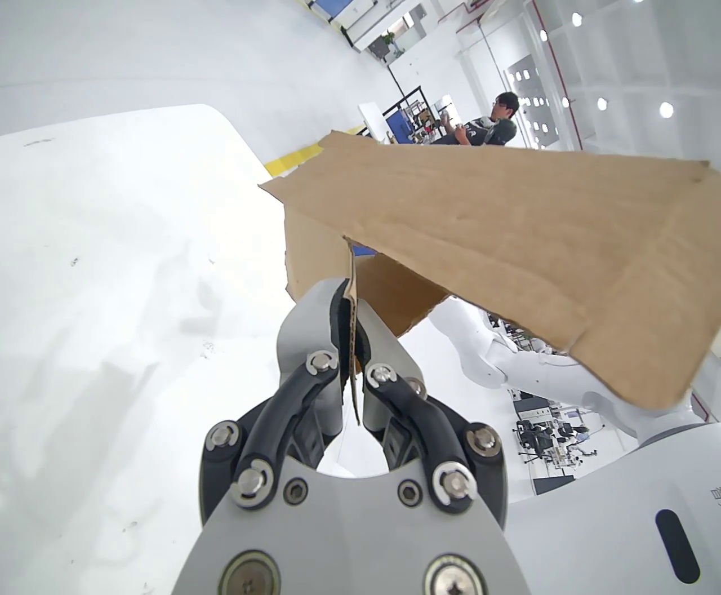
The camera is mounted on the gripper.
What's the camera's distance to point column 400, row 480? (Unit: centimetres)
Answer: Point column 400, row 480 is at a depth of 6.1 centimetres.
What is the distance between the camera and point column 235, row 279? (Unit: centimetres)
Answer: Along the camera's viewing axis, point column 235, row 279 is 42.0 centimetres out.
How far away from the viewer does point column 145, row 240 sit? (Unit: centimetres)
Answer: The depth of point column 145, row 240 is 32.7 centimetres.
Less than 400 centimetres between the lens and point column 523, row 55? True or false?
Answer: False
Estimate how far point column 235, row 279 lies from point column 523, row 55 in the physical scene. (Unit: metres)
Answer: distance from point column 523, row 55 to point column 235, row 279 is roughly 8.554 metres
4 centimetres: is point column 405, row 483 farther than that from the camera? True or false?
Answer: True
